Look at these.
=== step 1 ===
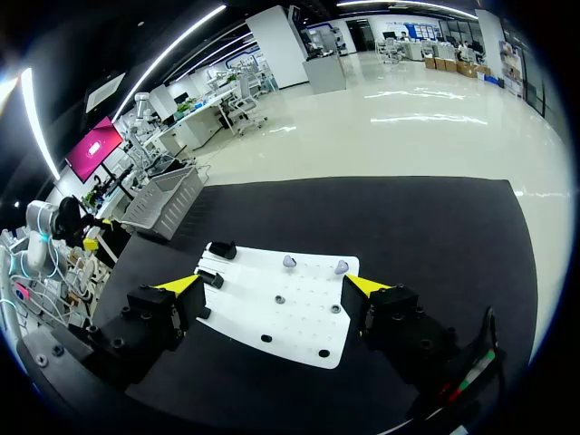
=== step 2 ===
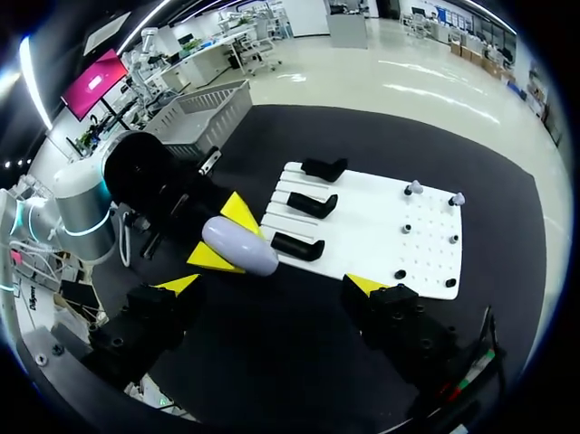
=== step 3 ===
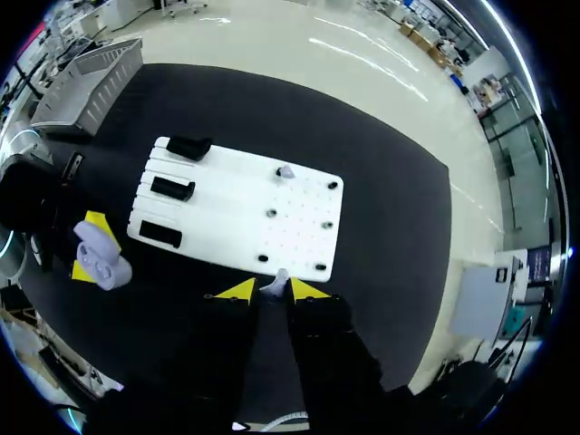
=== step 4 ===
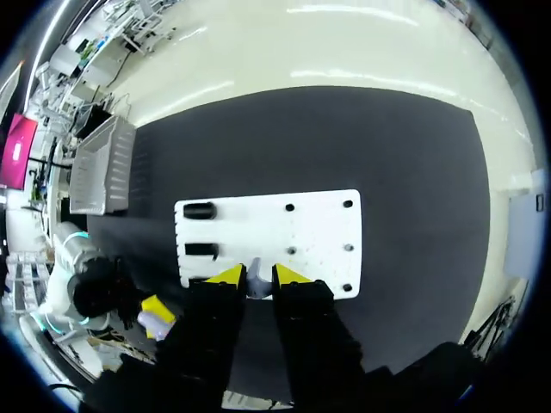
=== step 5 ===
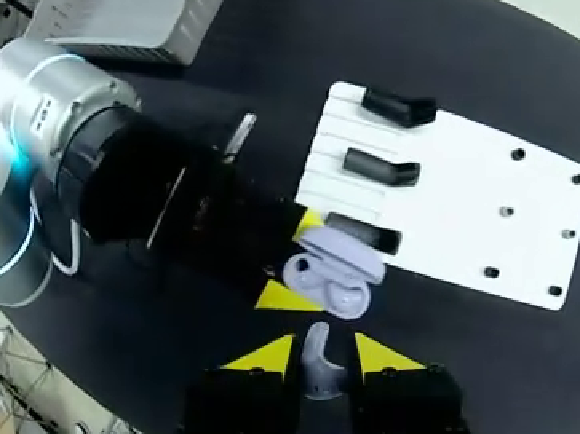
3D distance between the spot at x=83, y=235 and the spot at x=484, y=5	0.57m
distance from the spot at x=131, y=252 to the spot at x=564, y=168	0.48m
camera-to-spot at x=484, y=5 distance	0.30m
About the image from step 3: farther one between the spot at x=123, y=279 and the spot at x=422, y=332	the spot at x=422, y=332
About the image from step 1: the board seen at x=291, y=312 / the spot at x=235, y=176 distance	2.06m
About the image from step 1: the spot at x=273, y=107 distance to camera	3.45m
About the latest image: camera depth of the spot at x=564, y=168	0.26m
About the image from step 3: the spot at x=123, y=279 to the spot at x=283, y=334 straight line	0.22m
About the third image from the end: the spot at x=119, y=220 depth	0.21m
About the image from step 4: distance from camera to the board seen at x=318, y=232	0.24m
